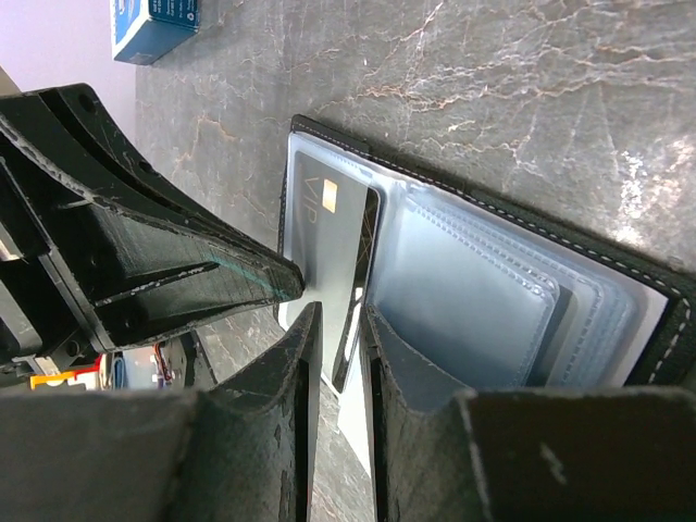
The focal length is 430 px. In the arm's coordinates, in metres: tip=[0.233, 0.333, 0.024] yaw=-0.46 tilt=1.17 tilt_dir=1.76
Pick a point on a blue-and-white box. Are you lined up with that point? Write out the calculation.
Blue-and-white box: pixel (148, 27)
Spot straight below the gripper: (373, 308)
Gap right in the picture ≈ -0.215 m
Gap up in the picture ≈ 0.179 m
Picture right, in the arm's axes = (cos(yaw), sin(yaw)) = (cos(-0.46), sin(-0.46)) = (0.896, -0.444)
Picture up, in the arm's axes = (-sin(yaw), cos(yaw)) = (0.444, 0.896)
Move = gap right · picture right + gap up · picture up = -0.215 · (0.896, -0.444) + 0.179 · (0.444, 0.896) = (-0.113, 0.256) m
Goal = tip + move = (0.233, 0.333) + (-0.113, 0.256) = (0.120, 0.589) m
Distance to move = √((-0.113)² + 0.256²) = 0.280 m
Lined up (within 0.02 m)? 0.280 ≥ 0.02, so no
